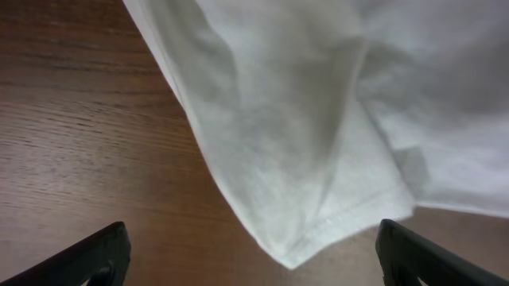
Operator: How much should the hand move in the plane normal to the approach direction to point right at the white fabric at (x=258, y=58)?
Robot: right by 0.2 cm and up by 5.5 cm
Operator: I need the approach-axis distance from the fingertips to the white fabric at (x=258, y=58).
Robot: 5.3 cm
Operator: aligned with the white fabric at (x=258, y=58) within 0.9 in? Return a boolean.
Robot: false
